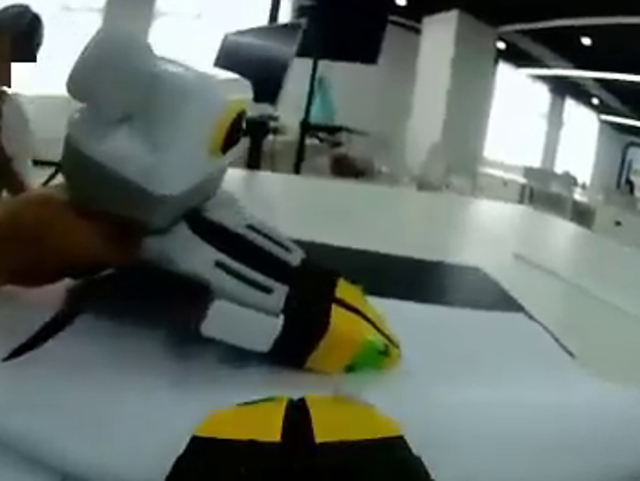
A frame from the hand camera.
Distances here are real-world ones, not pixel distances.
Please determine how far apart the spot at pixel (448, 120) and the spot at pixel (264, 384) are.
14.4 ft

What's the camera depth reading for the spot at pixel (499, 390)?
0.6 ft

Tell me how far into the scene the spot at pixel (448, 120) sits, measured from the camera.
13.3 ft

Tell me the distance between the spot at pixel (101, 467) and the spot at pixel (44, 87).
16.0 ft

